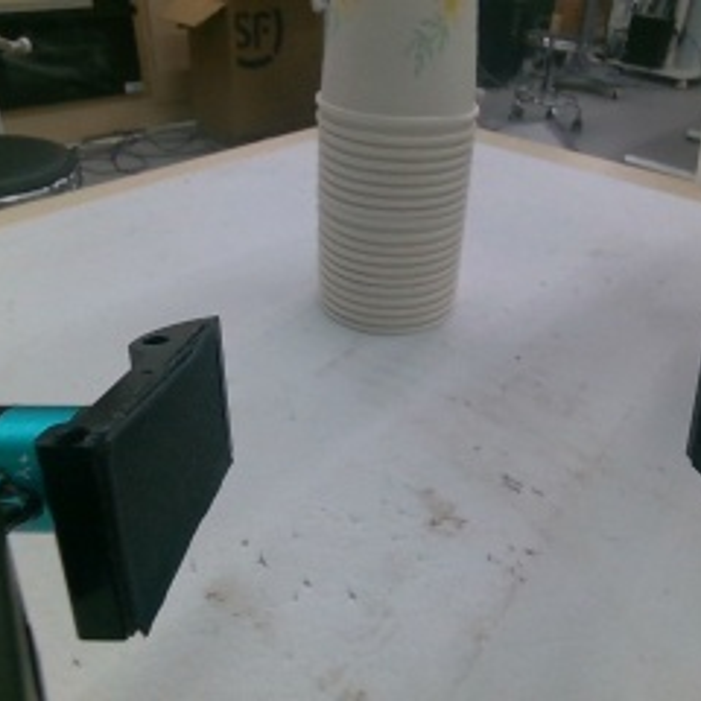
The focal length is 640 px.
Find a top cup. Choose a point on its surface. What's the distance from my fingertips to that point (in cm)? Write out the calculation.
Where the fingertips would meet: pixel (457, 392), depth ≈ 11.4 cm
Top cup: pixel (401, 42), depth ≈ 24.3 cm
Forward = object depth - fingertip depth = 24.3 - 11.4 = 12.9 cm
Right of the fingertips ≈ -1.0 cm
Down from the fingertips ≈ -12.6 cm
Total distance = sqrt(forward^2 + right^2 + down^2) = sqrt(12.9^2 + (-1.0)^2 + (-12.6)^2) = 18.1 cm
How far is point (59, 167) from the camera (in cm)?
106.5
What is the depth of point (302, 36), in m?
2.458
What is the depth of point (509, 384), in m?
0.283
